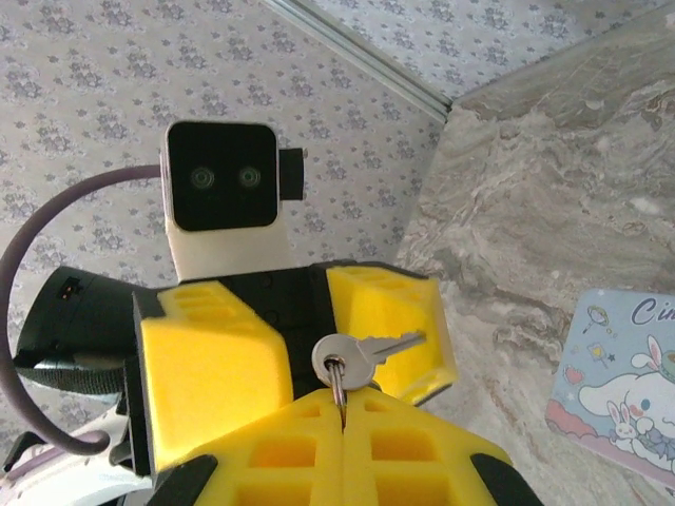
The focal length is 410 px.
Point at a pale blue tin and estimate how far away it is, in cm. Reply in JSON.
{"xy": [622, 390], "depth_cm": 30.7}
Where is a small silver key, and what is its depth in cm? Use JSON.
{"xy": [364, 353], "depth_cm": 9.4}
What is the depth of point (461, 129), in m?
0.79
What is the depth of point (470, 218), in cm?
65.7
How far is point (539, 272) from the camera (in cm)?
50.5
